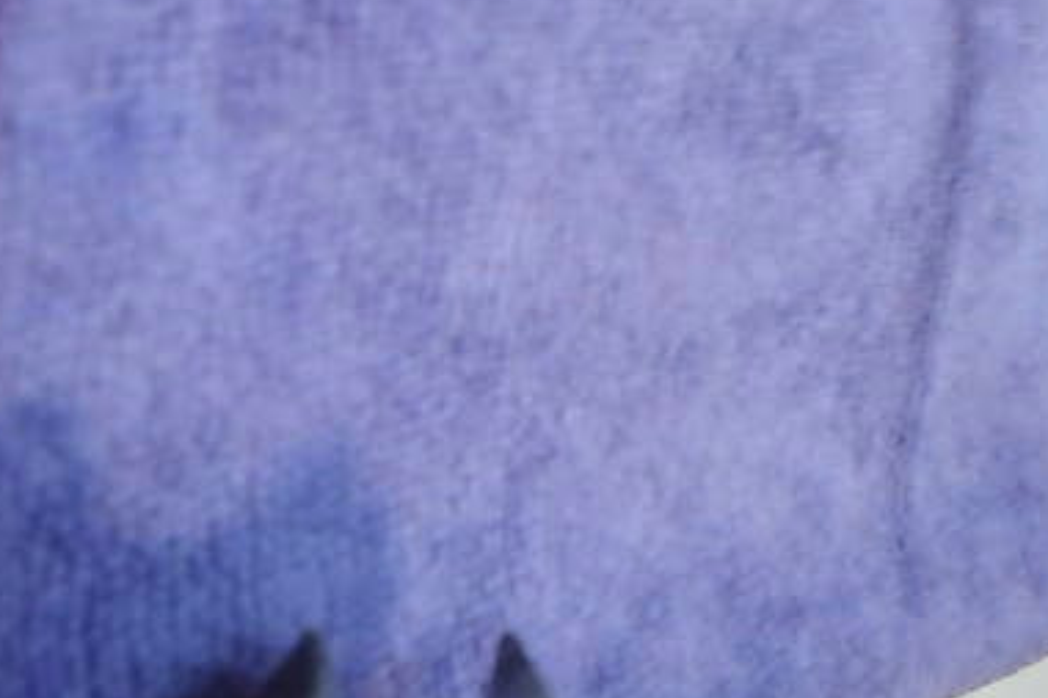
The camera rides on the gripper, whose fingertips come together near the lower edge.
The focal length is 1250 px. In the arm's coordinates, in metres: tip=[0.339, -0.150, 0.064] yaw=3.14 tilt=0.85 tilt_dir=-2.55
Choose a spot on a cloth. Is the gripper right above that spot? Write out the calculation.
Cloth: at (616, 92)
Spot straight below the gripper: (235, 578)
Gap right in the picture ≈ 0.048 m
Gap up in the picture ≈ 0.044 m
Picture right, in the arm's axes = (cos(yaw), sin(yaw)) = (cos(3.14), sin(3.14)) = (-1.000, 0.002)
Picture up, in the arm's axes = (-sin(yaw), cos(yaw)) = (-0.002, -1.000)
Move = gap right × picture right + gap up × picture up = 0.048 × (-1.000, 0.002) + 0.044 × (-0.002, -1.000) = (-0.048, -0.044) m
New position = tip + move = (0.339, -0.150) + (-0.048, -0.044) = (0.291, -0.194) m
Length of the move = √((-0.048)² + (-0.044)²) = 0.065 m
Lined up (within 0.02 m)? 0.065 ≥ 0.02, so no
